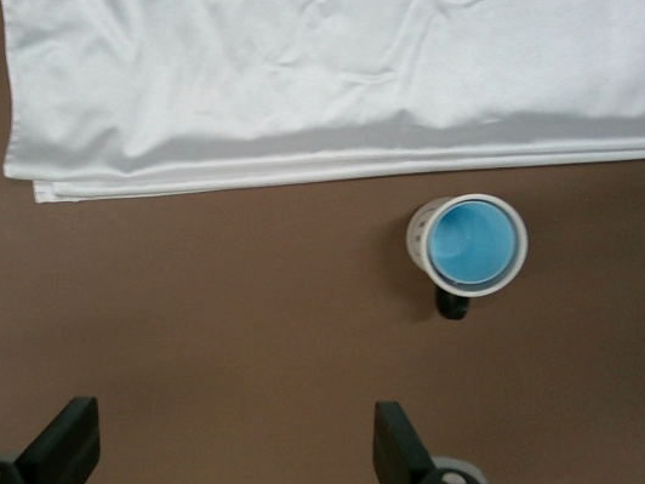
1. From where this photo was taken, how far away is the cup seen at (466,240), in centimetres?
49.7 centimetres
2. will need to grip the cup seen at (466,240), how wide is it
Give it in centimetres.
9.4 centimetres
